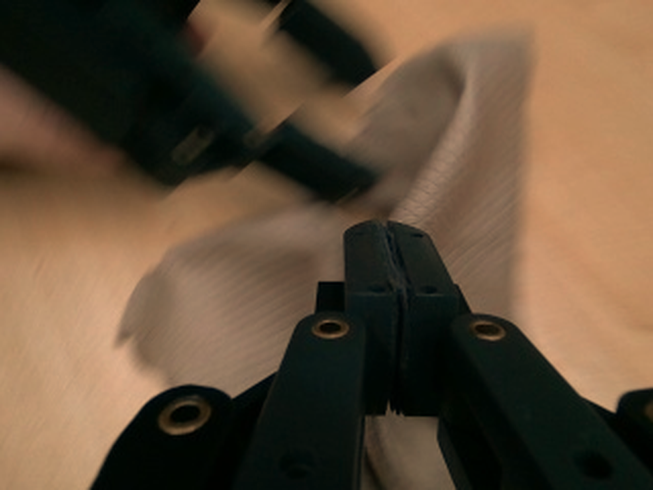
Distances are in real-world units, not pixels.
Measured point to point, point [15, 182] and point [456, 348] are 18 cm apart.
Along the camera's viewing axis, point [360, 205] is 16 cm out.
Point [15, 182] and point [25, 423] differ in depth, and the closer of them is point [25, 423].
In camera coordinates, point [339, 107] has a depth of 19 cm.
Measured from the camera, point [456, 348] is 7 cm away.
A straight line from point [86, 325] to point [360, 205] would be 10 cm long.
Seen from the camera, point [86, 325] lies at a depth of 15 cm.
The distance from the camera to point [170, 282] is 14 cm.
